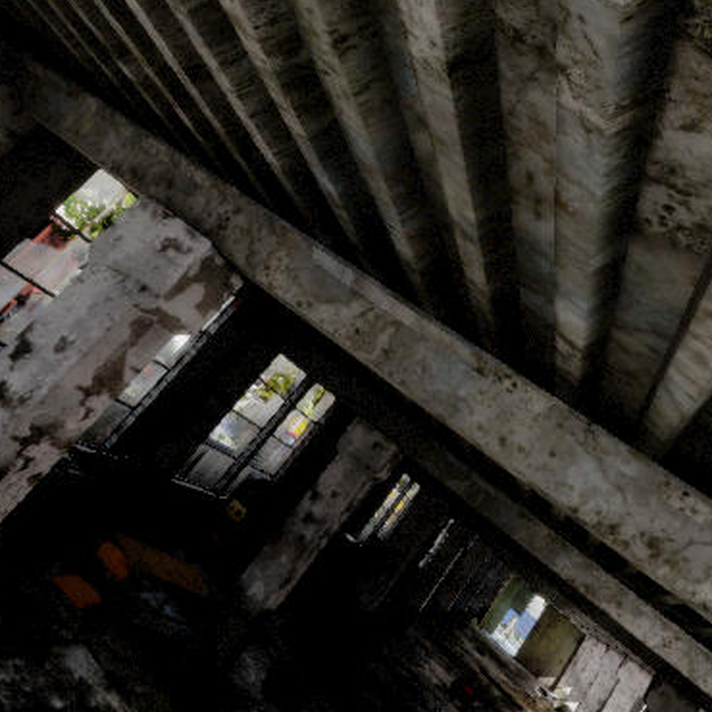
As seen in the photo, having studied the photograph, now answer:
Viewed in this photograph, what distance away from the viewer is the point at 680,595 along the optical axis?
301 centimetres

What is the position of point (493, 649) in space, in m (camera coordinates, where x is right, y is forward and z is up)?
(7.92, 36.88, -16.19)

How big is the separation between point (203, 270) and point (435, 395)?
74.1 inches

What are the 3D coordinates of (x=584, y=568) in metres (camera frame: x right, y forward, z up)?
(3.03, 8.37, -2.74)

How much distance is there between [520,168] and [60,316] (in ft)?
11.1

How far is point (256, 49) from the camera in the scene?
2505 mm

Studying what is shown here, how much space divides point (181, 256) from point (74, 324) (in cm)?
83

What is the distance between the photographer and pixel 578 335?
2732 millimetres

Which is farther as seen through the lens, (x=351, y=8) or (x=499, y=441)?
(x=499, y=441)

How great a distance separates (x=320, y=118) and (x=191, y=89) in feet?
3.90

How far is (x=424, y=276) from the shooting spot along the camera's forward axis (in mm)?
3614

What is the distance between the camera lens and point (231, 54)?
2962 mm

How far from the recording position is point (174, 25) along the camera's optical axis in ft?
10.5

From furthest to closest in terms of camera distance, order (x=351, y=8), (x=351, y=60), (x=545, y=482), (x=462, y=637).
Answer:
(x=462, y=637)
(x=545, y=482)
(x=351, y=60)
(x=351, y=8)

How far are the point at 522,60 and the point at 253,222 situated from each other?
279 centimetres

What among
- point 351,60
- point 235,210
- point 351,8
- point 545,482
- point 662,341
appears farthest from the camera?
point 235,210

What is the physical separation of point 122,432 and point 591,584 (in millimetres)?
7174

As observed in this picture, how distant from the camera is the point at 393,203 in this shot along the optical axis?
2.92 meters

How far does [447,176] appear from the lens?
2.29 meters

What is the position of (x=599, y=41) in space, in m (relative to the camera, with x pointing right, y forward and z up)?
(0.54, 1.24, 0.70)

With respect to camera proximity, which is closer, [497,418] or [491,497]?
[497,418]

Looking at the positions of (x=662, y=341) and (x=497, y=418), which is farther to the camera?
(x=497, y=418)

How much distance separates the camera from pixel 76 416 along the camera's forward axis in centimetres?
445
